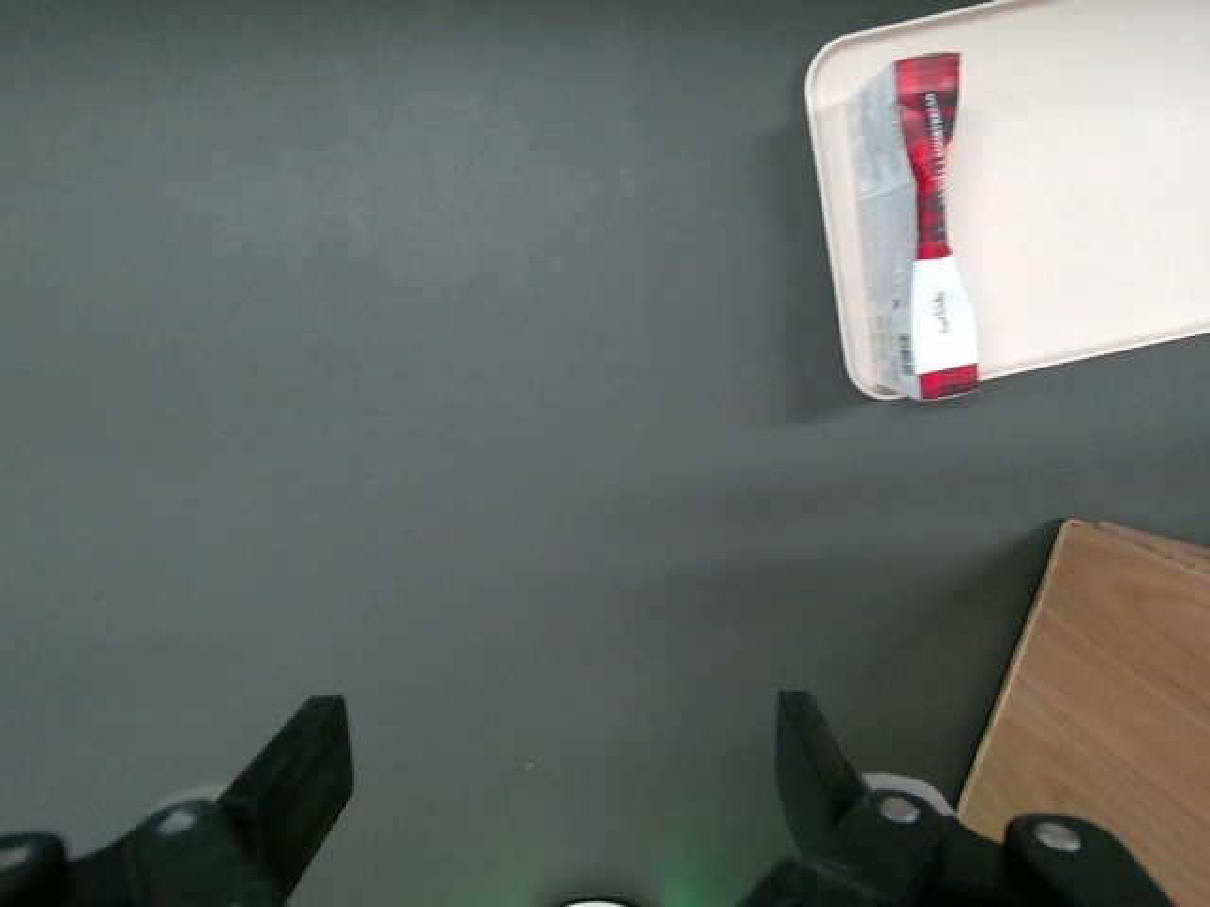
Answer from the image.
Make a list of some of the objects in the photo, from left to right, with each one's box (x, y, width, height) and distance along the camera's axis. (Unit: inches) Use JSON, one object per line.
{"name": "white tray", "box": [805, 0, 405, 399], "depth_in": 21.4}
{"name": "red plaid package", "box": [847, 53, 132, 348], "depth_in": 17.5}

